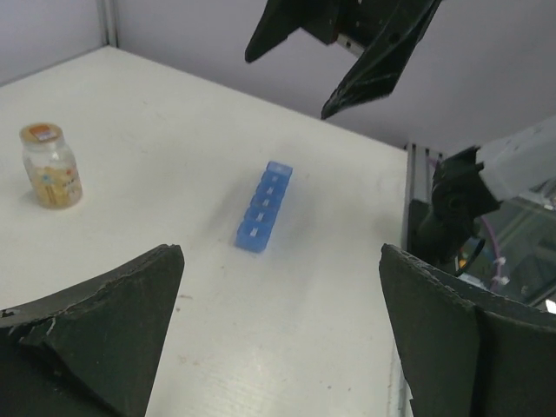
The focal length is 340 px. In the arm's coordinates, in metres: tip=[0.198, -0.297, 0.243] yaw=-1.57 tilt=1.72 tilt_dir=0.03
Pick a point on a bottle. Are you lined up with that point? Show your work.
Bottle: pixel (49, 160)
Spot straight below the gripper: below the picture
Gap right in the picture ~ -0.233 m
Gap up in the picture ~ 0.210 m
Picture right, in the arm's axes = (cos(yaw), sin(yaw)) = (cos(-1.57), sin(-1.57)) = (0.001, -1.000)
Picture up, in the arm's axes = (-sin(yaw), cos(yaw)) = (1.000, 0.001)
Move = gap right * picture right + gap up * picture up = -0.233 * (0.001, -1.000) + 0.210 * (1.000, 0.001) = (0.210, 0.233) m
New position = tip + move = (0.198, -0.297) + (0.210, 0.233) = (0.408, -0.064) m
Distance to move = sqrt(0.210**2 + 0.233**2) = 0.314 m
Lined up (within 0.02 m)? 0.314 >= 0.02, so no
